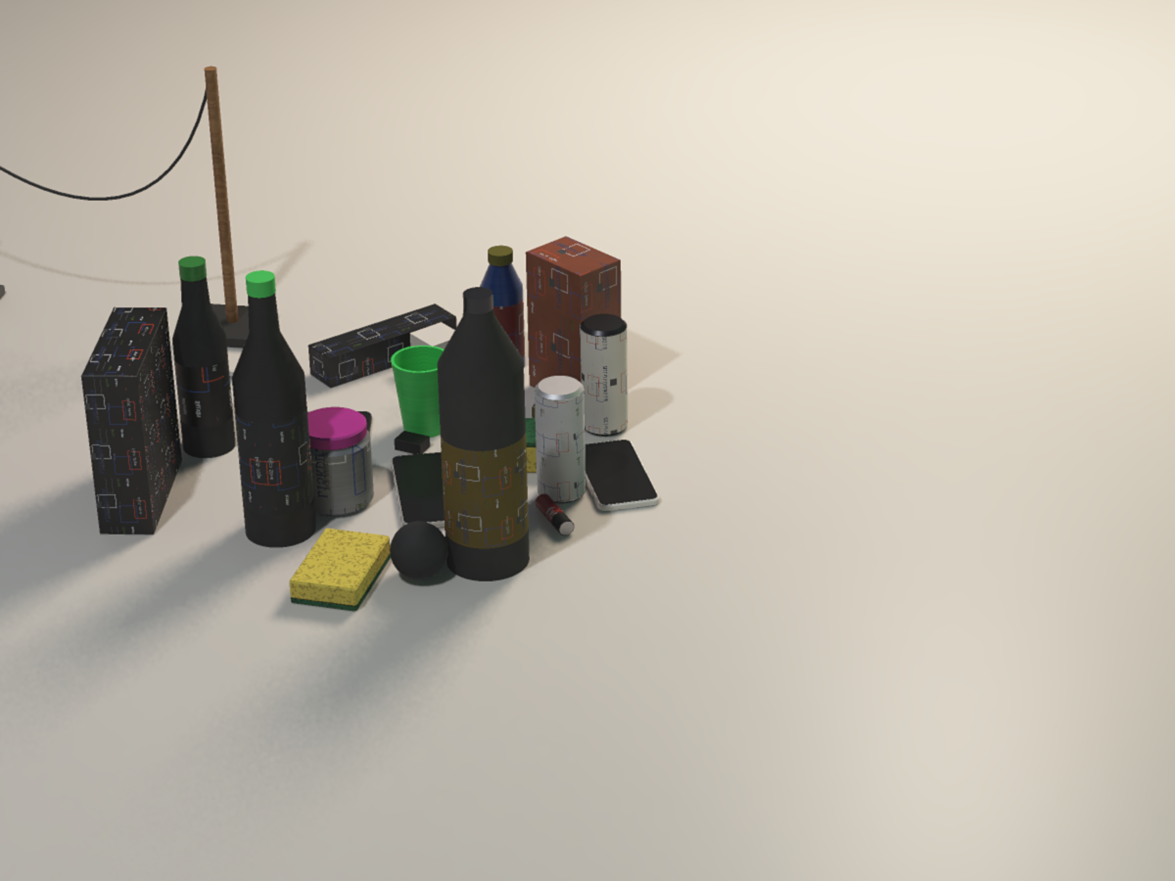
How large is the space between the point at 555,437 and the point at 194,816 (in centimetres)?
65.0

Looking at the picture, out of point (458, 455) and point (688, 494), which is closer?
point (458, 455)

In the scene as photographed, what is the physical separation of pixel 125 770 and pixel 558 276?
33.28 inches

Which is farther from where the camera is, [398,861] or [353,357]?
[353,357]

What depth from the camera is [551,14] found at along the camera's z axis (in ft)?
14.09

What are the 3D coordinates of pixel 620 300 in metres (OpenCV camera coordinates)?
(0.038, -0.162, 3.073)

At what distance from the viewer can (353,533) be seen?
280.8 centimetres

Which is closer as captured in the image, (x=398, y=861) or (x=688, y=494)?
(x=398, y=861)

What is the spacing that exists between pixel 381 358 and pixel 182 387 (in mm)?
297

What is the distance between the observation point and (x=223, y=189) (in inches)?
125.91

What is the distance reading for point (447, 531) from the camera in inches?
109.04

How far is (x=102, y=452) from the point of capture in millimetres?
2818

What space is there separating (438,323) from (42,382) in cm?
47.7

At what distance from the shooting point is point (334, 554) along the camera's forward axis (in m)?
2.77

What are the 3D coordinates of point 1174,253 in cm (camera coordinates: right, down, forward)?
(76.2, -24.3, 345.7)

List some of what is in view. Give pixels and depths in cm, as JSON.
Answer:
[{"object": "jar", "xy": [340, 461], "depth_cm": 285.5}, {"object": "phone", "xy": [618, 477], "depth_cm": 294.3}]

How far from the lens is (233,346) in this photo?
10.674 ft

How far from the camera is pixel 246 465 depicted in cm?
280.1
